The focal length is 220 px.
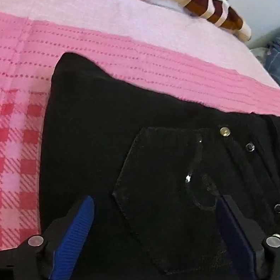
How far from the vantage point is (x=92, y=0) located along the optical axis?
333mm

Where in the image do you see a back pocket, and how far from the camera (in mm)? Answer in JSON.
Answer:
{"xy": [174, 201], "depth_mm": 163}

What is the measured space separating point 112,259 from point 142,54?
0.26 m

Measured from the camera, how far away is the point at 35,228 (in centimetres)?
13.4

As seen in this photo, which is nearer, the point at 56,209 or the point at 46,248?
the point at 46,248

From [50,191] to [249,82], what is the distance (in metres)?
0.45

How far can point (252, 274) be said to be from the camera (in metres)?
0.06

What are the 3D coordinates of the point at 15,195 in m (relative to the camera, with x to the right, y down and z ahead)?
(-0.092, 0.040, 0.138)

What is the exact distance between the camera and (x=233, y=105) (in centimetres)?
33.3

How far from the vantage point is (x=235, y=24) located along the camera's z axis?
543 millimetres

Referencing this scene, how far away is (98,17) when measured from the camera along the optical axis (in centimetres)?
30.8

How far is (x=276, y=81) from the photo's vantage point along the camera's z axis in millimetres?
676

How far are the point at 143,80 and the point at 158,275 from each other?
215 millimetres

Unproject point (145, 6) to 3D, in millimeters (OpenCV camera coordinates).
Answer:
(6, -289, 409)

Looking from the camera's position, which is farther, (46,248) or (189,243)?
(189,243)

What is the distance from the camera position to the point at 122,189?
0.506 feet

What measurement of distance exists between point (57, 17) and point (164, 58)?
0.571ft

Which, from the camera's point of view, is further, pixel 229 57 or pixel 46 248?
pixel 229 57
